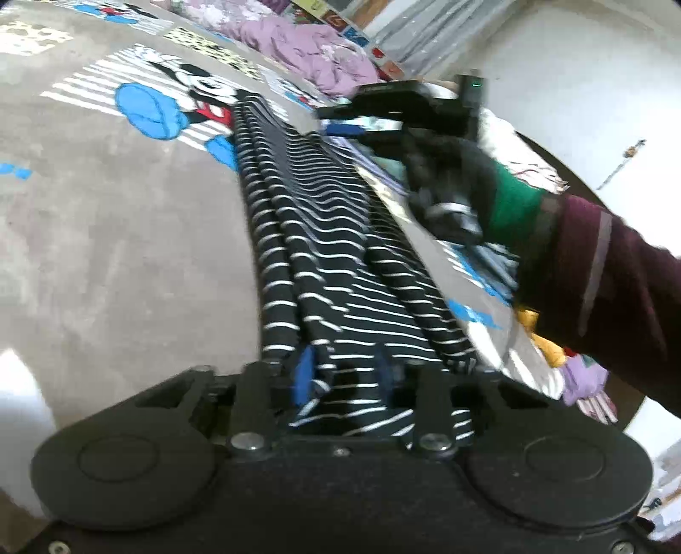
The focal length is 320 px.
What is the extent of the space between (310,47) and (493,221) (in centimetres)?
150.2

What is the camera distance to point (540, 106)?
135.4 cm

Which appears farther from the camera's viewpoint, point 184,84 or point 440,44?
point 440,44

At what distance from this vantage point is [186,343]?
0.393 ft

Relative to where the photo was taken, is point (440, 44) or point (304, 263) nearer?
point (304, 263)

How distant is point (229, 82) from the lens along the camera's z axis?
437 mm

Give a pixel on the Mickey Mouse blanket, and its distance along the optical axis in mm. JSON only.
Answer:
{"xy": [107, 239], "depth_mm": 119}

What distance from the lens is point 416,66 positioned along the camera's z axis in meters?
1.690

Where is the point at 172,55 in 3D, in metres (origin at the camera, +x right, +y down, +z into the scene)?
(-0.289, -0.371, 0.384)

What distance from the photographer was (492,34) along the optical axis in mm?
1598

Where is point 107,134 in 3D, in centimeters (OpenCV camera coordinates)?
(-16.4, -9.7, 15.9)

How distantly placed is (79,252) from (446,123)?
28.8 cm

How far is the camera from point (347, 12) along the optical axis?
1389 millimetres

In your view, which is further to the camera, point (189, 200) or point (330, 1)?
point (330, 1)

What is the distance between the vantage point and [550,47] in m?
1.295

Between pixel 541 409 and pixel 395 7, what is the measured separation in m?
2.108

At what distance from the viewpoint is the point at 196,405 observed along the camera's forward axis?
0.070 m

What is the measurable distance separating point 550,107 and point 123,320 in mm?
1976
